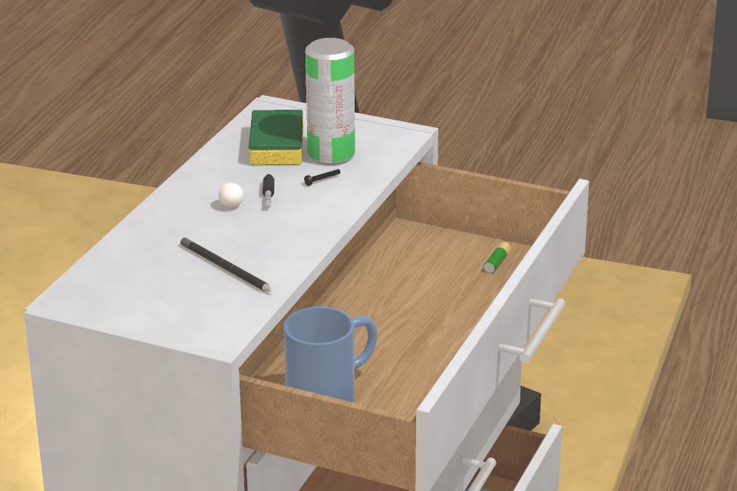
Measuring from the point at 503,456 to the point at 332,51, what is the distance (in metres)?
0.59

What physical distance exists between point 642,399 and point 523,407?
19.5 cm

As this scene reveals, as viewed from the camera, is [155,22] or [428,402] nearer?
[428,402]

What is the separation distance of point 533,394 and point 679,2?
10.751ft

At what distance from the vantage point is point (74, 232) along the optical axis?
2922 mm

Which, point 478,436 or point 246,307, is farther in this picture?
point 478,436

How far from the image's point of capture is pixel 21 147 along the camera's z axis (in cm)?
475.6

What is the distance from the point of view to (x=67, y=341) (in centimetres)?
184.4

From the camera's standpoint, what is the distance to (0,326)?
2.69 metres

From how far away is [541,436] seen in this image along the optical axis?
230.3 cm

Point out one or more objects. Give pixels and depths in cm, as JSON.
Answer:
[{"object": "ball", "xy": [230, 195], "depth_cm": 201.2}, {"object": "mug", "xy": [325, 350], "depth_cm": 185.1}]

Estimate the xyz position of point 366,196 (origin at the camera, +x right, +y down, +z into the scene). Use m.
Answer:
(-0.002, -0.053, 2.049)

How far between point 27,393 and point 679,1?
134.06 inches

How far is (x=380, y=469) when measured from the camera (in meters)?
1.79

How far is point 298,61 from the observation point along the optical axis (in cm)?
253.8

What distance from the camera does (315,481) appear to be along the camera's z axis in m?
2.17

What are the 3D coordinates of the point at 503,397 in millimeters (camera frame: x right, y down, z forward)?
(158, 179, 2226)

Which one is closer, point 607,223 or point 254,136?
point 254,136
